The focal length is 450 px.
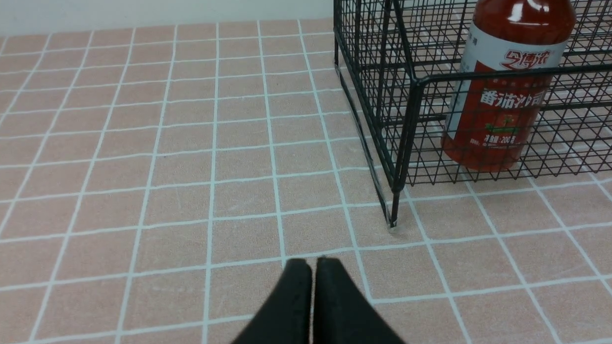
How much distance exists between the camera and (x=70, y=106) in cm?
42.3

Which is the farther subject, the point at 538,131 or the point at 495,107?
the point at 538,131

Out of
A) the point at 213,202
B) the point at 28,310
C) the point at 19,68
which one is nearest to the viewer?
the point at 28,310

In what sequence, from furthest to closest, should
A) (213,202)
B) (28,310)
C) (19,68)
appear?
(19,68), (213,202), (28,310)

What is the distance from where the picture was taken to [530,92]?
0.932 feet

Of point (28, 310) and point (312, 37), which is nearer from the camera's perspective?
point (28, 310)

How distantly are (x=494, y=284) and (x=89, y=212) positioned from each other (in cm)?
28.1

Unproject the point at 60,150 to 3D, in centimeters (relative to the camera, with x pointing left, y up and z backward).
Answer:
(20.5, 1.8, -37.5)

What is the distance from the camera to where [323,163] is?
0.365 meters

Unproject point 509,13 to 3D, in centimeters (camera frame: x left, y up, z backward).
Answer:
(-11.8, 9.2, -26.2)

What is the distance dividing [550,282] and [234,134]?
264 millimetres

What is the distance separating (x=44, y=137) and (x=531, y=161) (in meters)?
0.410

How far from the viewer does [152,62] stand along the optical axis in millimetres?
484

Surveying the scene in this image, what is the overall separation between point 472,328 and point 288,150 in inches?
7.71

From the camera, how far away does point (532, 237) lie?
1.013 feet

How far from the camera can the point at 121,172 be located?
35.6cm

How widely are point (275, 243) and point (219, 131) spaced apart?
13.6 centimetres

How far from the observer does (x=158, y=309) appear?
266mm

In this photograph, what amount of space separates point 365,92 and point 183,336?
0.769 ft

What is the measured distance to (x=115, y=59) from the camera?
48.9 cm

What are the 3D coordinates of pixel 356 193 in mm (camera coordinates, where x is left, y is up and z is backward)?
(-39, -16, -340)

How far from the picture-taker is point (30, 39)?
52.0 cm
